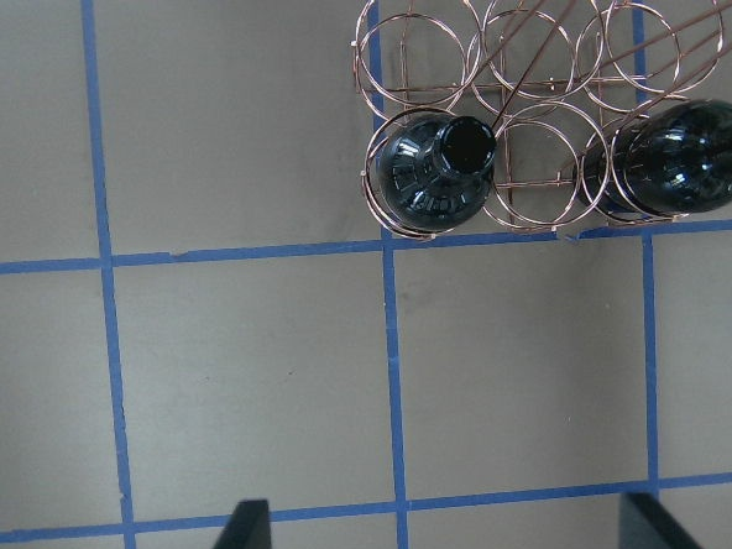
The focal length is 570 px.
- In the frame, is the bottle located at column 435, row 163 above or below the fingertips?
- above
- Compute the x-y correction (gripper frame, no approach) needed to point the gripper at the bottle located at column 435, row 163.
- right by 0.5 centimetres; up by 11.0 centimetres
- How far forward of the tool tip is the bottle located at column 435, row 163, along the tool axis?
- 11.5 centimetres
